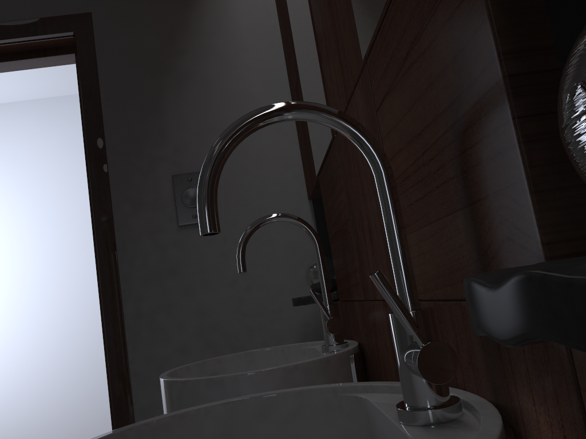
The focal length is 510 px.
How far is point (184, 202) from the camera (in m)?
1.563
